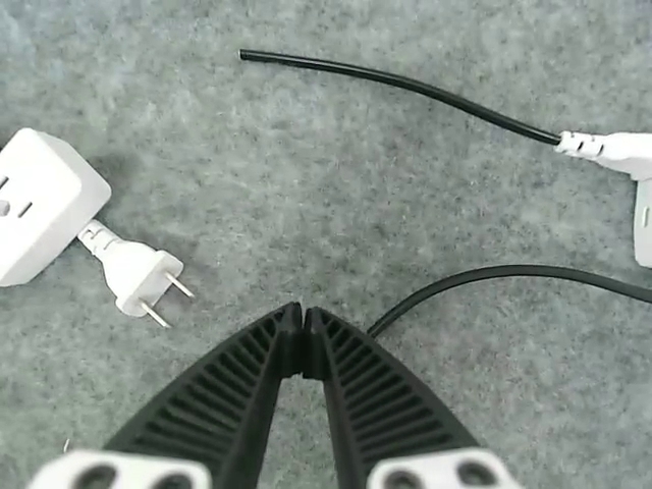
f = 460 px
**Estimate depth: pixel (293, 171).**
180 mm.

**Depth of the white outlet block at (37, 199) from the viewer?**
156 mm.

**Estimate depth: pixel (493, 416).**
165 mm.

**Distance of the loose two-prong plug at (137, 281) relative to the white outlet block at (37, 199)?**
43 mm.

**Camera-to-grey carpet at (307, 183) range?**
179 mm.

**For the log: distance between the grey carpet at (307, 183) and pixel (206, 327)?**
66 mm.

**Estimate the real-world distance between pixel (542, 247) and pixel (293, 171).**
100 mm.

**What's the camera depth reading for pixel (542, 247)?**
177 mm.

